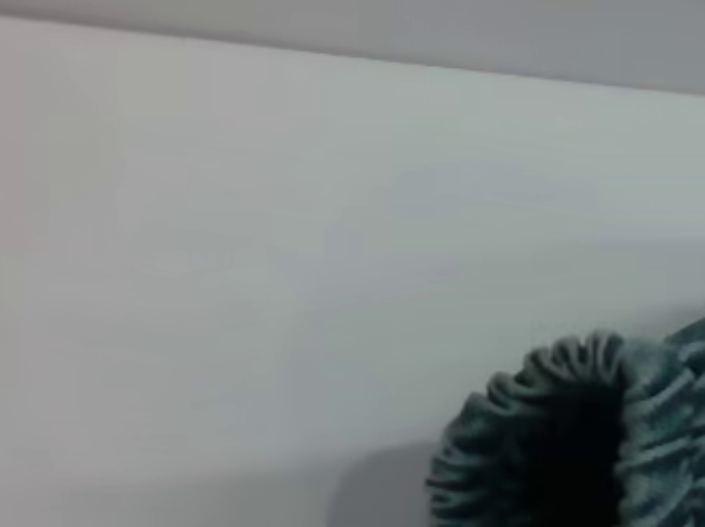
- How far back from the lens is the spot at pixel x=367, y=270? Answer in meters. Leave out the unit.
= 0.313
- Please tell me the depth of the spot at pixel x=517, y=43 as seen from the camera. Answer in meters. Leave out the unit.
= 0.382
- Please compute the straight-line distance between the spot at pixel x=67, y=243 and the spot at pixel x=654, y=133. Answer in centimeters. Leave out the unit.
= 18.7
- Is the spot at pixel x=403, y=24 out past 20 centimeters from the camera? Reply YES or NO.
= YES
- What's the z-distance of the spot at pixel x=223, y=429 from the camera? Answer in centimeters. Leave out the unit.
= 26.7
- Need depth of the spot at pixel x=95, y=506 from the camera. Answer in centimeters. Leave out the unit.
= 24.6
